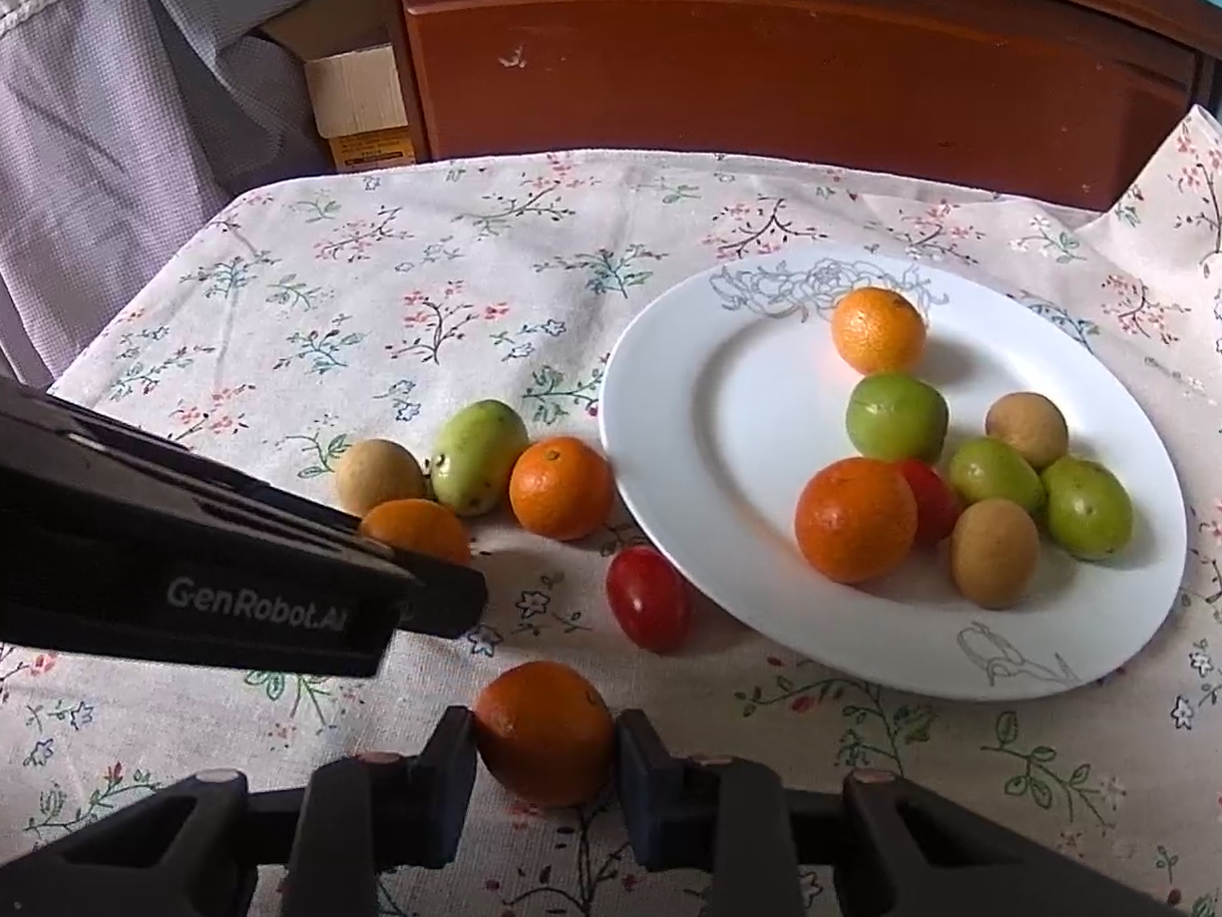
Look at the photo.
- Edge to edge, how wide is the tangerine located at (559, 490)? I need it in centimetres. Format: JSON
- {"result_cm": 2.8}
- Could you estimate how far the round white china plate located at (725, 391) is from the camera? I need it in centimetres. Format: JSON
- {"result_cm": 23.7}
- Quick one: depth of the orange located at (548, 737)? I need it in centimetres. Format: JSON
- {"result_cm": 13.0}
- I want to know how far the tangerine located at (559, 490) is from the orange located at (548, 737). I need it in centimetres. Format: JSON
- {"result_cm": 8.4}
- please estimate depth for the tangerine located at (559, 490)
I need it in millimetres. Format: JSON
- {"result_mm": 197}
